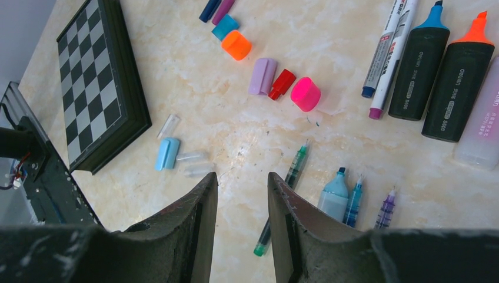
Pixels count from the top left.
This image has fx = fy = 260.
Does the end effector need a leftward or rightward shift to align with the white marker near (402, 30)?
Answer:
Right.
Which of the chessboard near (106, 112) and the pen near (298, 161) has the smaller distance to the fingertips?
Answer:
The pen.
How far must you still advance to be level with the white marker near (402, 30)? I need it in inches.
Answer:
Around 5.3 in.
